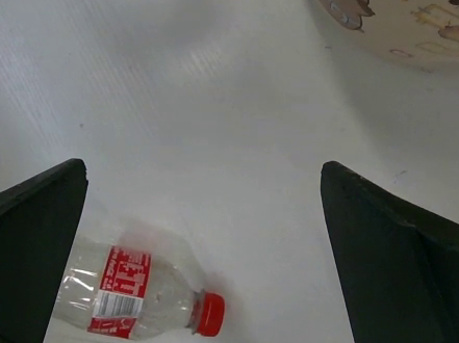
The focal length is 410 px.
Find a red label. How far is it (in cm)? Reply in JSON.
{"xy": [119, 299], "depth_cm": 27.4}
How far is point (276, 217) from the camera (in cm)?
32.6
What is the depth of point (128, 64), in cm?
33.4
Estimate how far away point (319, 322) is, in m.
0.322
